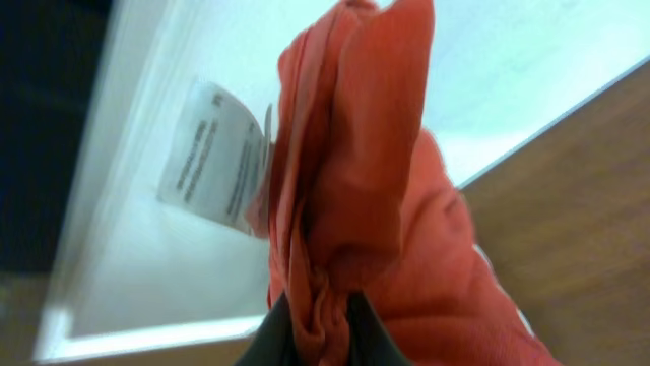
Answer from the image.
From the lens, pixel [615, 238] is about 29.7 cm away.
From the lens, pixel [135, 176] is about 29.1 cm away.
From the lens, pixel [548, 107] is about 33.5 cm away.
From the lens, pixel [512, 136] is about 36.2 cm away.
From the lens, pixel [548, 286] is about 33.1 cm away.
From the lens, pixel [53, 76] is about 24.8 cm away.
